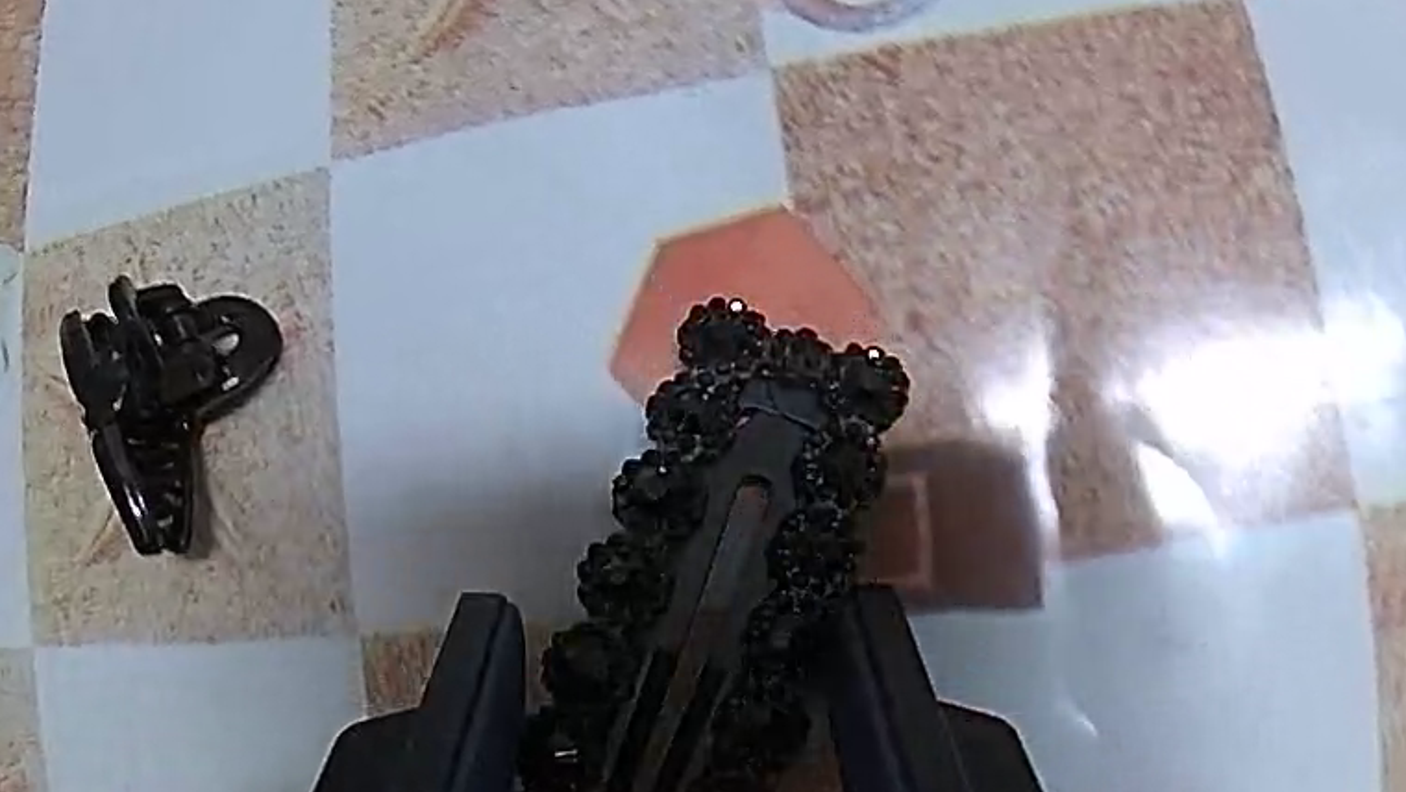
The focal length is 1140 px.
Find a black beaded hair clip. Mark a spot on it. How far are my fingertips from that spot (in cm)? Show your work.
Where the fingertips would meet: at (678, 656), depth ~ 12.9 cm
Black beaded hair clip: at (674, 711), depth ~ 10.9 cm
Ahead = object depth - fingertip depth = 10.9 - 12.9 = -2.0 cm
Right of the fingertips ~ -0.1 cm
Down from the fingertips ~ 0.0 cm
Straight-line distance = sqrt(ahead**2 + right**2 + down**2) = sqrt((-2.0)**2 + (-0.1)**2 + 0.0**2) = 2.0 cm
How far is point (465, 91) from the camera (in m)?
0.157
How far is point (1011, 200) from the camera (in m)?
0.135
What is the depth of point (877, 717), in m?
0.092
